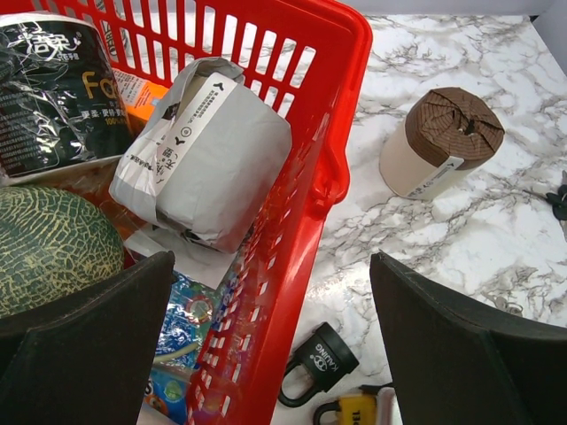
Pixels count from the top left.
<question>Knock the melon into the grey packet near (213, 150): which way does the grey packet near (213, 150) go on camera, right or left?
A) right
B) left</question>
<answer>A)</answer>
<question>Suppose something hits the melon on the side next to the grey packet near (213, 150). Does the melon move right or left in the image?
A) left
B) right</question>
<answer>A)</answer>
